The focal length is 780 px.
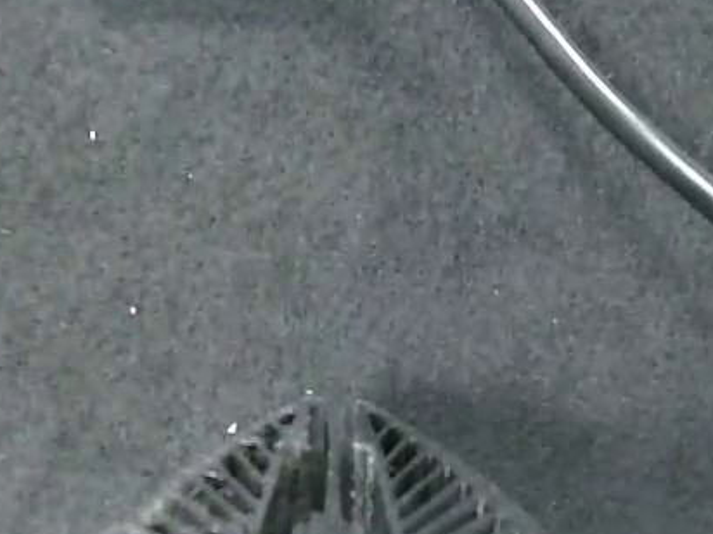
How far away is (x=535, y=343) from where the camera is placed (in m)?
0.135

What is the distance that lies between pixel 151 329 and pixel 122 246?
0.016 metres

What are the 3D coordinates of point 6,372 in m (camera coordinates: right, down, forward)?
(-0.060, 0.018, 0.137)

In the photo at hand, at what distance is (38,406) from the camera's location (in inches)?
5.35

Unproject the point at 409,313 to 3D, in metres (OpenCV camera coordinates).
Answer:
(0.009, 0.008, 0.136)

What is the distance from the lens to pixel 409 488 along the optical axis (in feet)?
0.353

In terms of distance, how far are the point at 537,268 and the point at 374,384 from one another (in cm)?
3.5

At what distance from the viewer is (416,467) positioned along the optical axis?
109 mm

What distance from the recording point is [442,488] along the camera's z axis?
104 mm

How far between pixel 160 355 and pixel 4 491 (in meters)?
0.035

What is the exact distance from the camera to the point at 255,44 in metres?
0.147

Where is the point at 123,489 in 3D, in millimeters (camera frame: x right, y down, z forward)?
(-39, 38, 133)

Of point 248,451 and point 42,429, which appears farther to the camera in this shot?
point 42,429

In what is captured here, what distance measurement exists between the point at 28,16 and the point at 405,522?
0.115 metres

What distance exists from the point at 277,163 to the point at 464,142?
1.33 inches

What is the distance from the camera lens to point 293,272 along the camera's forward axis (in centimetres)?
13.8

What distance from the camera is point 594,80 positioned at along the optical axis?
5.14 inches

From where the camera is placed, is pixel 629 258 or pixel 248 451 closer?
pixel 248 451

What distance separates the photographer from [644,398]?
0.134 m

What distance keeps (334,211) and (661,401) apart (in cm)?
6.6
